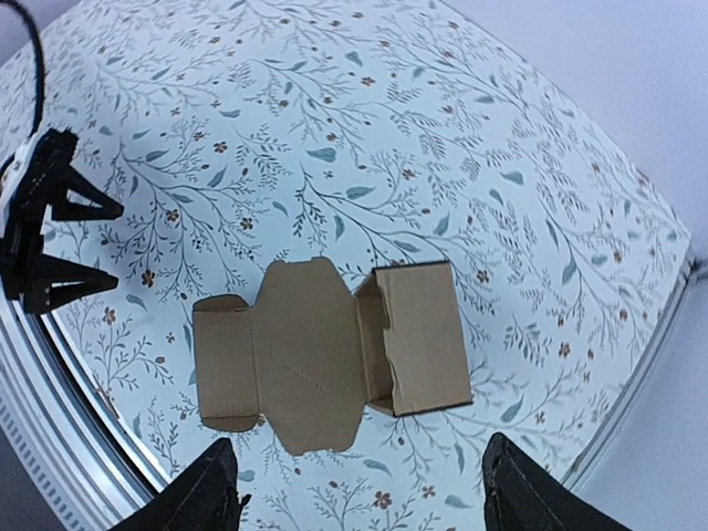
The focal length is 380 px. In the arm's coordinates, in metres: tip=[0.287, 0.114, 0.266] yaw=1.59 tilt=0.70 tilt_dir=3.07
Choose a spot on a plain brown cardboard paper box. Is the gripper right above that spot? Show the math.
Plain brown cardboard paper box: at (315, 353)
Where the gripper would land: (339, 392)
Gap right in the picture ≈ -0.021 m
Gap up in the picture ≈ 0.037 m
Picture right, in the arm's axes = (cos(yaw), sin(yaw)) = (cos(1.59), sin(1.59)) = (-0.019, 1.000)
Picture up, in the arm's axes = (-sin(yaw), cos(yaw)) = (-1.000, -0.019)
Move = gap right × picture right + gap up × picture up = -0.021 × (-0.019, 1.000) + 0.037 × (-1.000, -0.019) = (-0.037, -0.022) m
New position = tip + move = (0.287, 0.114) + (-0.037, -0.022) = (0.250, 0.092) m
Length of the move = √((-0.037)² + (-0.022)²) = 0.043 m
Lined up (within 0.02 m)? 0.043 ≥ 0.02, so no
